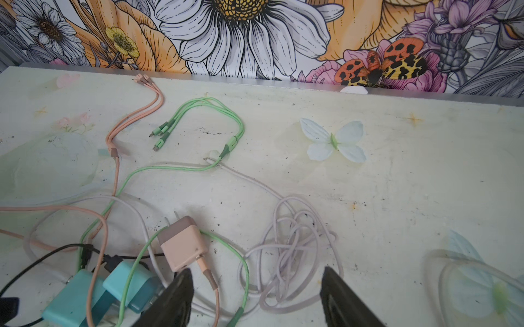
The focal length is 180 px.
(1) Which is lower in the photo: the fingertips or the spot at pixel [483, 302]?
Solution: the spot at pixel [483, 302]
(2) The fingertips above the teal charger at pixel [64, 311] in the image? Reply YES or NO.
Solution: YES
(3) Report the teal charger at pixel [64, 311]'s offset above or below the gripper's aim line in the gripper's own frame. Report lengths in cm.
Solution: down by 11.7 centimetres
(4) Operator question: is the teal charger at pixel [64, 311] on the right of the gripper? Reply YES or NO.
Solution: NO
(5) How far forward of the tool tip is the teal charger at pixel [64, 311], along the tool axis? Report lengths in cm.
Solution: 4.9 centimetres
